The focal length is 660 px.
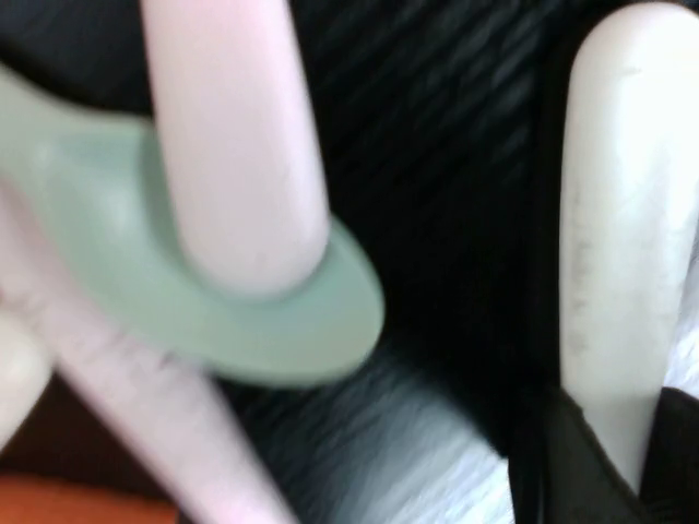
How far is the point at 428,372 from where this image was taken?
119 millimetres

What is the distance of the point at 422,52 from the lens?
10.1cm

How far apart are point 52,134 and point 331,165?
0.041 metres

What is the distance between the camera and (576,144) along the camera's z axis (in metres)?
0.100

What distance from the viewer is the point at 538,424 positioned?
0.321ft

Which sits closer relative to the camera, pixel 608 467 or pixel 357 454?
pixel 608 467

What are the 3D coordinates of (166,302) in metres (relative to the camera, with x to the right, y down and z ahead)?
(-0.028, 0.005, 0.103)

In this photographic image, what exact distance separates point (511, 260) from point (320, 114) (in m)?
0.040

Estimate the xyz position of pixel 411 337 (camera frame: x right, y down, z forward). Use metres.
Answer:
(0.012, 0.012, 0.116)

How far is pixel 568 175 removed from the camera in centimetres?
10.1

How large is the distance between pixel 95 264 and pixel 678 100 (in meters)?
0.088

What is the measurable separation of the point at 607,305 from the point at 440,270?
2.7 centimetres

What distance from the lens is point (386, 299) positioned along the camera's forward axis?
0.113 meters

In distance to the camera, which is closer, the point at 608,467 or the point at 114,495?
the point at 608,467

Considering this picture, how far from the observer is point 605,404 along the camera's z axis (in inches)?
4.25

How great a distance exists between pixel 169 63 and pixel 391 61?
3.3 centimetres

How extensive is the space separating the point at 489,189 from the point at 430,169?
0.010 metres

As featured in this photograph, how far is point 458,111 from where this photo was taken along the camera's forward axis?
104mm

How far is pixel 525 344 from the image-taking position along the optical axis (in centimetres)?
11.6

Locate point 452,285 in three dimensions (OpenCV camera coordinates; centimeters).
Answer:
(1.8, 0.3, 11.3)
